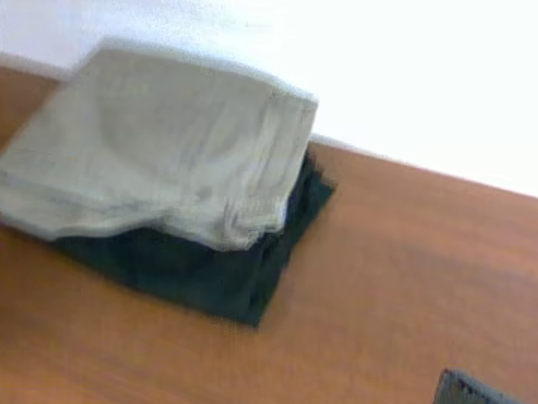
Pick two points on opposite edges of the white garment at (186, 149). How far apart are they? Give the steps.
Real size ≈ 28.9 cm
Endpoints: (11, 140), (302, 155)
Size in the image = √((302 - 11)² + (155 - 140)²) = 291 px
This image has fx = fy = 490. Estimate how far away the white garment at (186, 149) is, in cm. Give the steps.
Distance from the camera = focal length × real size / size in the image = 490 × 28.9 / 291 = 48.7 cm
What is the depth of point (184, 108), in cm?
54.2
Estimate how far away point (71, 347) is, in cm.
40.2
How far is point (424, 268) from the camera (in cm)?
48.6
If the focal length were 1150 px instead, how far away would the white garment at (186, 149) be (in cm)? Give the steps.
Distance from the camera = focal length × real size / size in the image = 1150 × 28.9 / 291 = 114.2 cm
